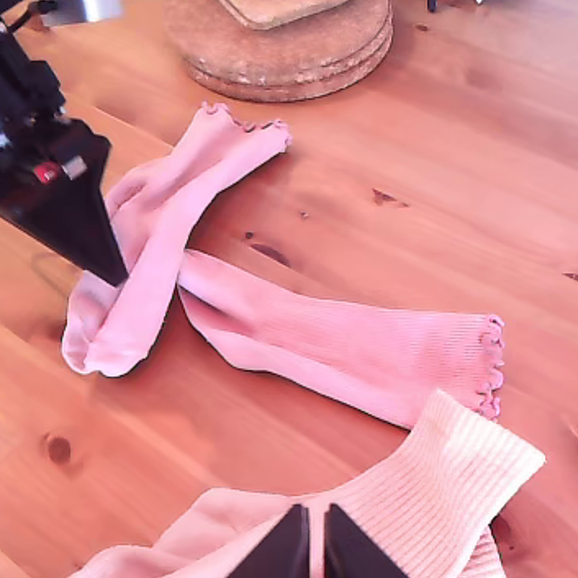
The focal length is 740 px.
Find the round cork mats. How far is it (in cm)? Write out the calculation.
Pixel: (285, 43)
Edge pixels: (172, 38), (390, 38)
Apparent size = 390 - 172 = 218 px
Physical size ≈ 17.0 cm
Depth = focal length × physical size / apparent size = 740 × 17.0 / 218 = 57.7 cm
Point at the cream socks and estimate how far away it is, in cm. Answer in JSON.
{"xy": [424, 500], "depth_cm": 34.9}
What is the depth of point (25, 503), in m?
0.376
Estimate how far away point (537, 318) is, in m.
0.433
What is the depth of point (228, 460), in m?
0.386
